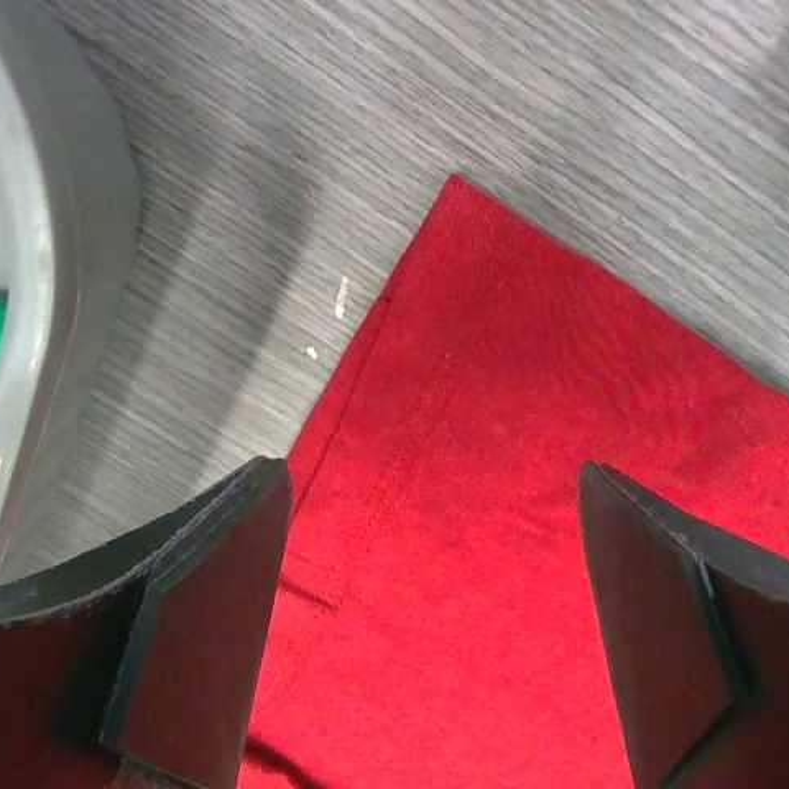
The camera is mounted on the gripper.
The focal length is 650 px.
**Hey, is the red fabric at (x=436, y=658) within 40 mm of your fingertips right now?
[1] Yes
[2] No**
[2] No

